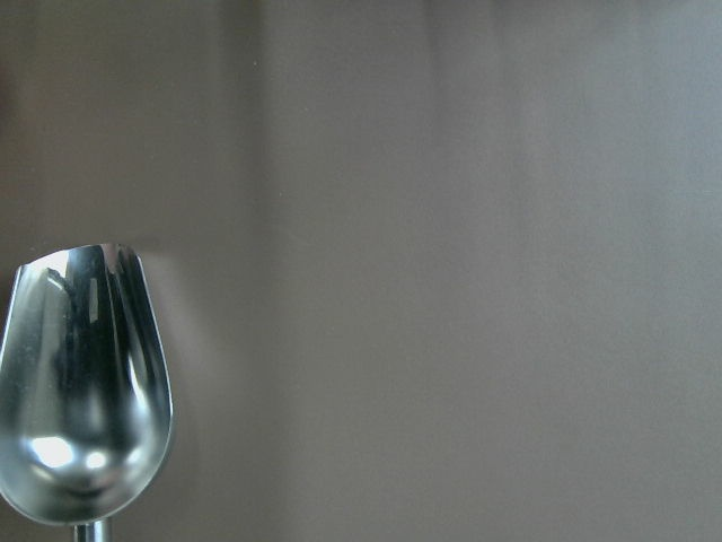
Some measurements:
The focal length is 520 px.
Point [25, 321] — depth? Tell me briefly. From where the picture was taken, point [25, 321] is about 28.5 centimetres away.
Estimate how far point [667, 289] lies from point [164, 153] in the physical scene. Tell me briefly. The straight-line distance between point [164, 153] and point [667, 289] is 31.0 centimetres.
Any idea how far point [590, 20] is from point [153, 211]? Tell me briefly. distance from point [590, 20] to point [153, 211] is roughly 28.5 centimetres
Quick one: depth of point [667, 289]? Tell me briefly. Seen from the camera, point [667, 289] lies at a depth of 31.0 centimetres.
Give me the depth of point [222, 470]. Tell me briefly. Looking through the camera, point [222, 470] is about 30.6 centimetres away.
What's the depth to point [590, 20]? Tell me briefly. The range from the camera to point [590, 20] is 31.3 centimetres.
